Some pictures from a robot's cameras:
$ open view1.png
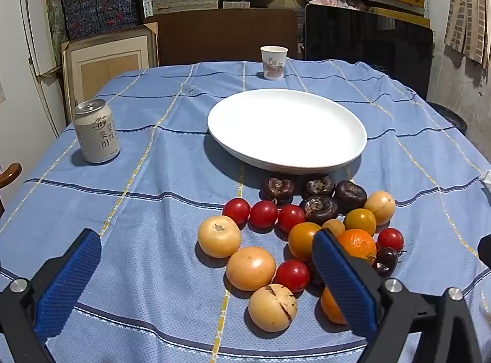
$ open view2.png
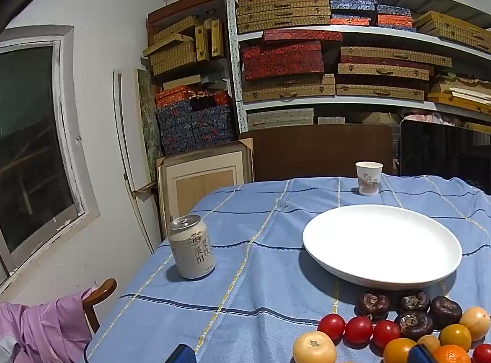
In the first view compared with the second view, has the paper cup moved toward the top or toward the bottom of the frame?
toward the top

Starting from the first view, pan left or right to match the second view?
left

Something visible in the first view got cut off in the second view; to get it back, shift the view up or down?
down

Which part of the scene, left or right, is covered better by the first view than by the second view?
right

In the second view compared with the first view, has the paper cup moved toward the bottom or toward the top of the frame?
toward the bottom

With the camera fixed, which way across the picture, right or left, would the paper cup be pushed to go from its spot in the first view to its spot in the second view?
right

